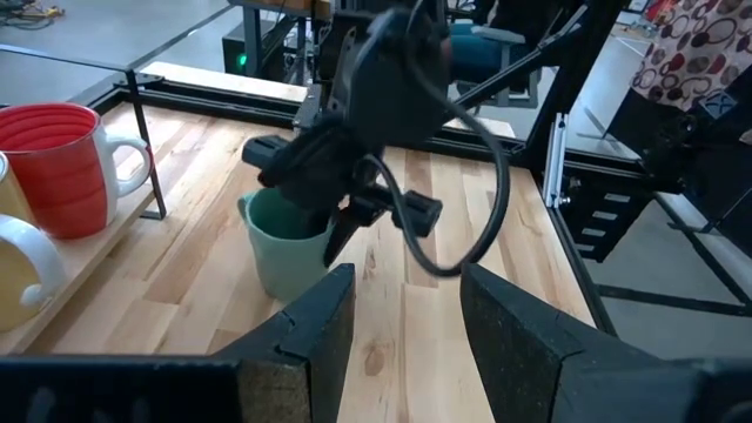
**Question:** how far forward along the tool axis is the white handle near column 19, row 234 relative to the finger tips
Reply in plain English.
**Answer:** Around 4.5 in forward.

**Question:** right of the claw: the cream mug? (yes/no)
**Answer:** no

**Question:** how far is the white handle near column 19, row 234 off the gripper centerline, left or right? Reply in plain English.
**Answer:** Something like 9.1 in left.

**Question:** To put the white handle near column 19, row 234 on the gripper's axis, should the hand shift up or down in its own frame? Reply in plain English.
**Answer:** Move down.

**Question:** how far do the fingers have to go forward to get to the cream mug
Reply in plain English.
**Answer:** 5.6 in more.

